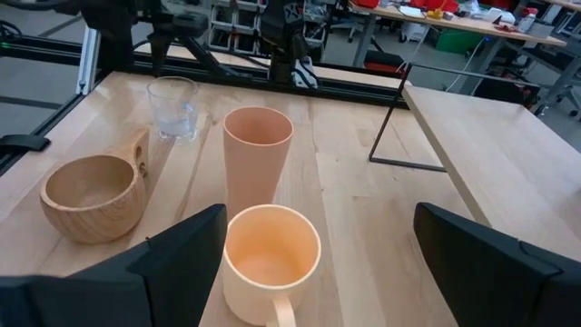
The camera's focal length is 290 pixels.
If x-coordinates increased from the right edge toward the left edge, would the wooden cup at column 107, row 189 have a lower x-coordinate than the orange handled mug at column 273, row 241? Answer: No
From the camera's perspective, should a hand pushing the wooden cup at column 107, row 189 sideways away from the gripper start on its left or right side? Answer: Right
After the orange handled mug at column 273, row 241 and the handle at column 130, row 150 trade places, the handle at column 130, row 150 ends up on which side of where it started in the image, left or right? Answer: Right
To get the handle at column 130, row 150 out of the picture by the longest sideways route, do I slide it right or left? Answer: Right
